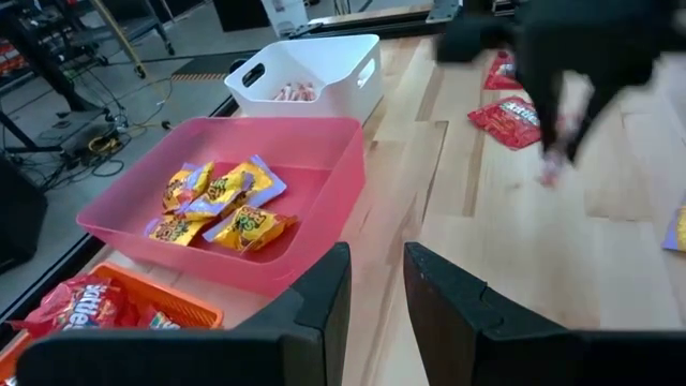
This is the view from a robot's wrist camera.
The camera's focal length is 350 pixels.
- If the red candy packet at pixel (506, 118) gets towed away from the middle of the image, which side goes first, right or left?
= right
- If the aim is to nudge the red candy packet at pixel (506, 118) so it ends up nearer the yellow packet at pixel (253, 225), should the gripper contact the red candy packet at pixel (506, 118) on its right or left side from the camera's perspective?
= right
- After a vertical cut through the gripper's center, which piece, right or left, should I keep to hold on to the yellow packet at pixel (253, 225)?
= left
